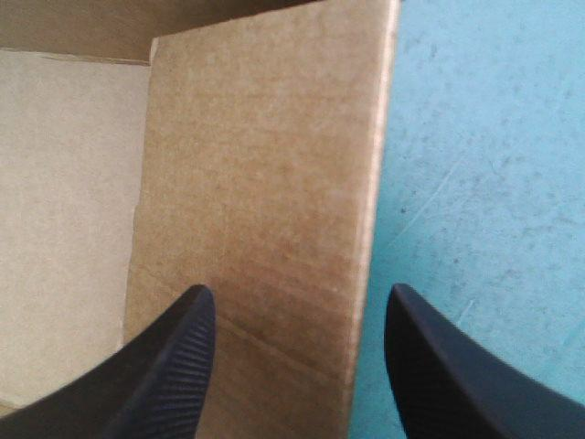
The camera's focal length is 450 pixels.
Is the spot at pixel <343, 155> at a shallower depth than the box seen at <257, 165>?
yes
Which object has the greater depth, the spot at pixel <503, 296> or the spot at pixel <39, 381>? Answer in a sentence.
The spot at pixel <39, 381> is farther.
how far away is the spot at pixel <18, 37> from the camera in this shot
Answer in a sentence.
It's roughly 209 millimetres from the lens.
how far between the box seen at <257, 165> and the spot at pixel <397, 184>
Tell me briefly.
Around 101 millimetres.
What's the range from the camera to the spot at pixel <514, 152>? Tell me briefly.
197 millimetres, roughly.
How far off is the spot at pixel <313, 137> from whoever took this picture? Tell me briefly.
About 105 millimetres from the camera.
